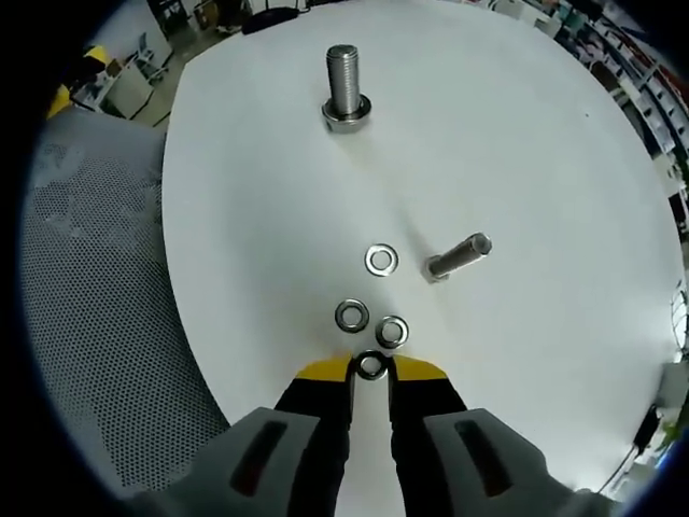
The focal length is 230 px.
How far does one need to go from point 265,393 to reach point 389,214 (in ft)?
0.475

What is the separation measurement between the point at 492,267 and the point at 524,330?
55mm

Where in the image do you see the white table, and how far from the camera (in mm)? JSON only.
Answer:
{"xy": [537, 163], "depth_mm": 153}

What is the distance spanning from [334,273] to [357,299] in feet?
0.071

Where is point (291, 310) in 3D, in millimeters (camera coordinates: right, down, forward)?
(-42, 32, 133)

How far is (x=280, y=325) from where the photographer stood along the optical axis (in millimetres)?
131

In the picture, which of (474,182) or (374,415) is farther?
(474,182)

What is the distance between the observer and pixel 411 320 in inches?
5.14

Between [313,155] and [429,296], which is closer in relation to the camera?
[429,296]

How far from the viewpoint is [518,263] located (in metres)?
0.135

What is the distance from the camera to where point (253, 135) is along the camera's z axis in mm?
162

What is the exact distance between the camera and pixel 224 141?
163 millimetres

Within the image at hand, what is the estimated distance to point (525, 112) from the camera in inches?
6.62

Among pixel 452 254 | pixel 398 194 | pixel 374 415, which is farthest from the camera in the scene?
pixel 398 194

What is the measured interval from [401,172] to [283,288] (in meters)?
0.111

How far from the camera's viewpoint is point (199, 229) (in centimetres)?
14.6

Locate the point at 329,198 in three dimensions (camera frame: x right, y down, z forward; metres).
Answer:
(-0.019, -0.040, 0.147)

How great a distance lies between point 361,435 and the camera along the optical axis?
0.115 meters
